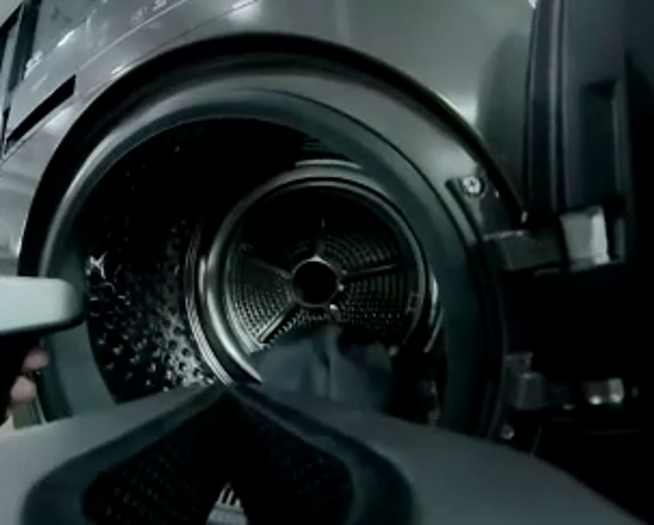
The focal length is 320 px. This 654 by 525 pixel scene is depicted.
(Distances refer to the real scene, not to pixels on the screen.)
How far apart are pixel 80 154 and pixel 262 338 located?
545mm

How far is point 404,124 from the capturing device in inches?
7.81

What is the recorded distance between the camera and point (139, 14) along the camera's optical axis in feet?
0.710

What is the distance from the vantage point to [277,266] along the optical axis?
70.3 cm

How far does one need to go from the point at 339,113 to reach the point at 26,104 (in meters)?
0.402

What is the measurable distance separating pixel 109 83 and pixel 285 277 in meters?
0.528

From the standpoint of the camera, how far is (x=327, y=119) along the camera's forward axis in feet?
0.682

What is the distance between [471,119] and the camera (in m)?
0.180

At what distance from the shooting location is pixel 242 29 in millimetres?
197

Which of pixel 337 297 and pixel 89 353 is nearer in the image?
pixel 89 353

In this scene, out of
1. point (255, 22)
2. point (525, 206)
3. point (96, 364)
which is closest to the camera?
point (525, 206)

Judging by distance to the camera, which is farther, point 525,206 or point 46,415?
point 46,415

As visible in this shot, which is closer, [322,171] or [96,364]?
[96,364]

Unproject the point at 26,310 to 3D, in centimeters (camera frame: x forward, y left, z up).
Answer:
(10.3, 12.9, -2.5)

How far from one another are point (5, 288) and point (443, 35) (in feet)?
0.921

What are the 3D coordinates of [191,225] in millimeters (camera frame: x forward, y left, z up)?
(655, 291, 78)

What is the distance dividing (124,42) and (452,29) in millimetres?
275

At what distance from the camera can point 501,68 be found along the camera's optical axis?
0.177 metres

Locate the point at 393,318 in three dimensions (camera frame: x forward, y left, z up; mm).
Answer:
(665, -133, -110)

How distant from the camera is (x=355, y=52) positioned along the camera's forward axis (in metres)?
0.189

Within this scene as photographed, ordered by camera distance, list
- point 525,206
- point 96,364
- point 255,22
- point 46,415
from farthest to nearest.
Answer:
point 96,364 > point 46,415 > point 255,22 > point 525,206

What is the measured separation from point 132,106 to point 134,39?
6.4cm

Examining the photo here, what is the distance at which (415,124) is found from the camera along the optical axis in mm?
197
